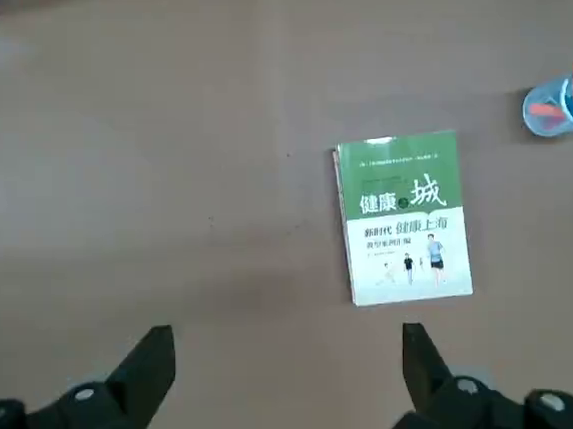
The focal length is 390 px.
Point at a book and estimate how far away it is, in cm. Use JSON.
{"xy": [399, 183], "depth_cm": 56.3}
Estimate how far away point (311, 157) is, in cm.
60.5
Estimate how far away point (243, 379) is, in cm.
60.9
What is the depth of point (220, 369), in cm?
60.9
